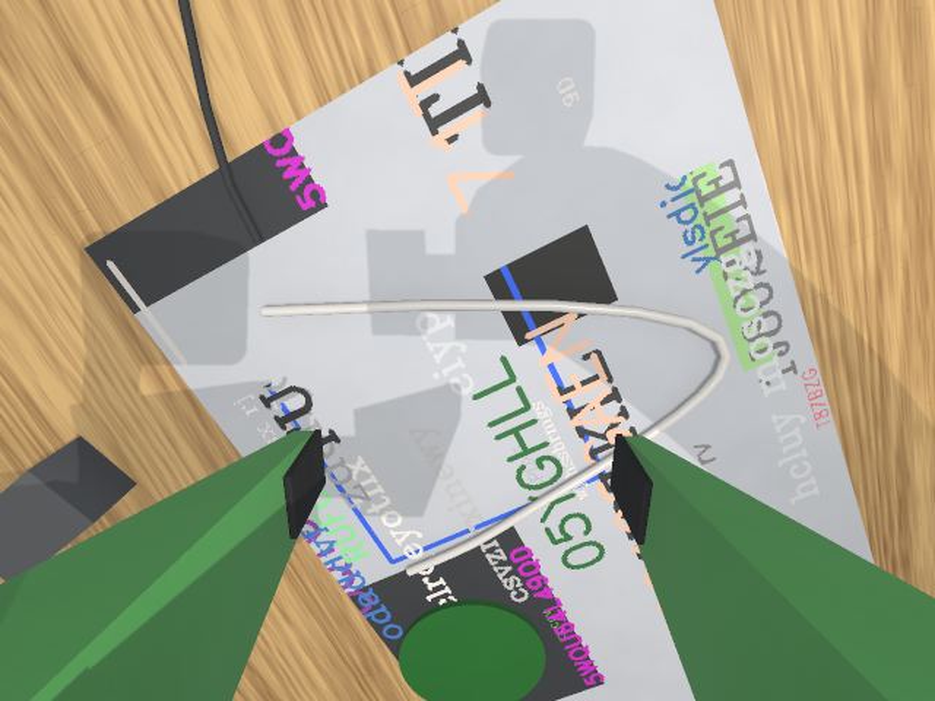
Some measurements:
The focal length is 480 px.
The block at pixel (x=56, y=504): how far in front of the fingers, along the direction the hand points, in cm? 8.8 cm
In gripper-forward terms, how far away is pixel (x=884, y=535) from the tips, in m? 0.125 m
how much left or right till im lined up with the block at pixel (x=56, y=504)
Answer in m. left: 0.198 m
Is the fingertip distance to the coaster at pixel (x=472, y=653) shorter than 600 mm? yes
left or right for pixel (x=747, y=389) right
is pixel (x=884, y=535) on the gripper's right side yes
